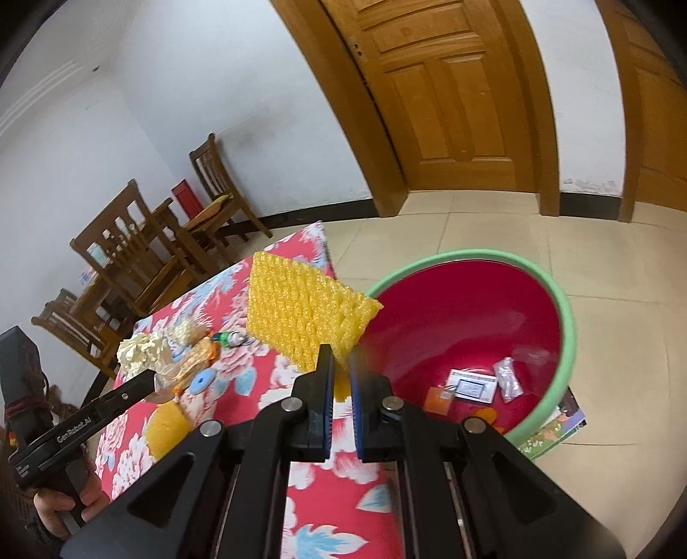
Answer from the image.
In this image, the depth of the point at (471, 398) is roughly 370 mm.
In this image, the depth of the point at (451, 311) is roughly 356 mm.
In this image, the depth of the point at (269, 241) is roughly 1943 mm.
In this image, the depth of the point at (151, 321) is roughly 526 mm.
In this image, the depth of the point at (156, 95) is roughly 1354 mm.
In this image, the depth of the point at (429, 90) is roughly 1002 mm.
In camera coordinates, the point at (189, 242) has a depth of 1314 mm.
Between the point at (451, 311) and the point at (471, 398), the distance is 161 mm.
